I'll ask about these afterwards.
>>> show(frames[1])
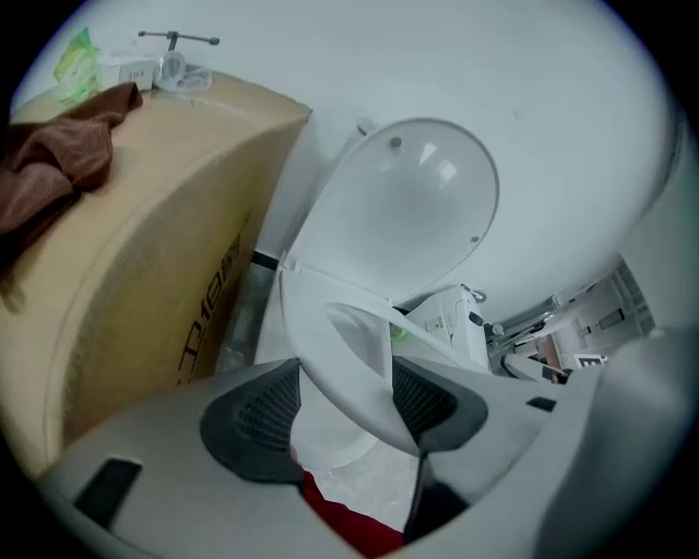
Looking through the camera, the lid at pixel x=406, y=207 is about 10 in away.
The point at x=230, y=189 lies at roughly 6 in from the camera.
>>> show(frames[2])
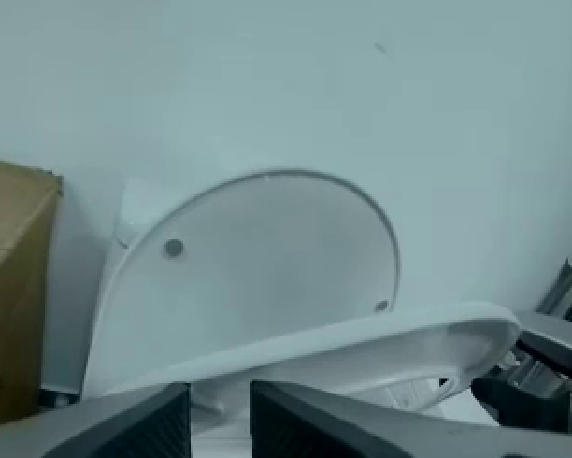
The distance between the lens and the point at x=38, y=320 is 14 in.
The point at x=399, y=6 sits 16 in from the camera.
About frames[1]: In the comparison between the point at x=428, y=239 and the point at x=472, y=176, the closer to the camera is the point at x=472, y=176.
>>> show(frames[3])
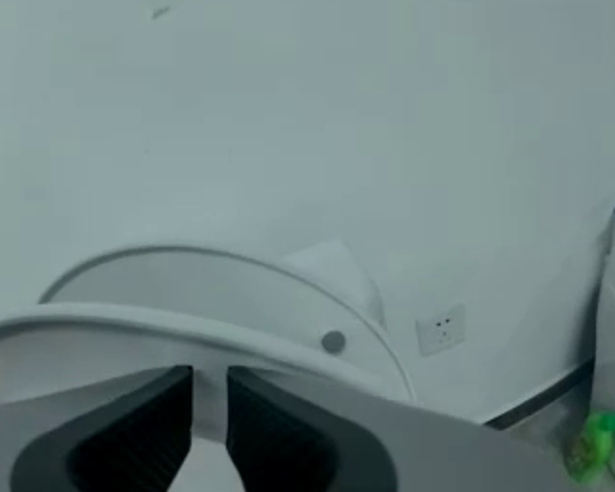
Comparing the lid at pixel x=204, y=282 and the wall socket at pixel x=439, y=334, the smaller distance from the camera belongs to the lid.
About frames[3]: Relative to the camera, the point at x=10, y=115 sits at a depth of 10 in.
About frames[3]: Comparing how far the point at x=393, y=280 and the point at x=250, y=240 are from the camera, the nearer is the point at x=250, y=240.
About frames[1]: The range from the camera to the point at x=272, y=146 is 8 in.
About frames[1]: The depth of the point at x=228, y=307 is 18 in.
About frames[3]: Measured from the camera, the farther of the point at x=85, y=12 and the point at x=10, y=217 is the point at x=10, y=217.
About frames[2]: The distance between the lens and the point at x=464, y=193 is 28 in.
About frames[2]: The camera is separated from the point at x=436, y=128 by 22 in.
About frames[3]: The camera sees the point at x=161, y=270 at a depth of 6 in.
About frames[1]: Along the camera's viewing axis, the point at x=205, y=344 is 10 in out.
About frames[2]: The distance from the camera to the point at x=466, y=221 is 30 in.
